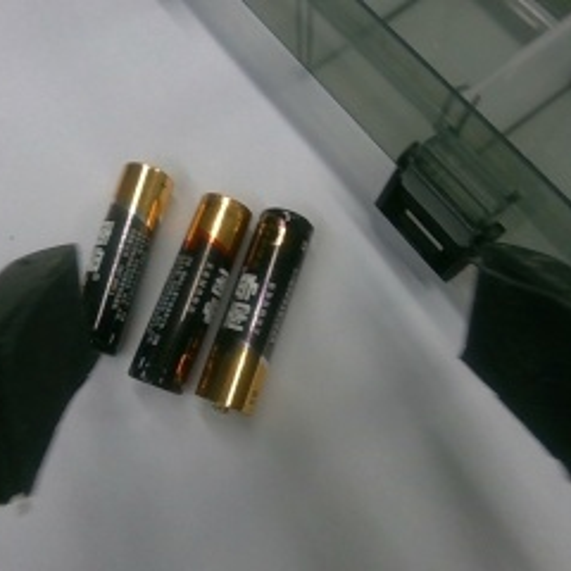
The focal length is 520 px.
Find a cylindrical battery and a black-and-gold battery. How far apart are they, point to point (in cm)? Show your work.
Cylindrical battery: pixel (234, 372), depth ≈ 11.8 cm
Black-and-gold battery: pixel (201, 272), depth ≈ 12.3 cm
Gap in the image plane ≈ 2.4 cm
Depth gap = 12.3 − 11.8 = 0.5 cm
Straight-line distance = √(gap in the image plane² + depth gap²) = √(2.4² + 0.5²) = 2.5 cm
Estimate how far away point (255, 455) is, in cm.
12.2
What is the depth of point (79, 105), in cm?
15.3
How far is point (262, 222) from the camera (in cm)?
12.6
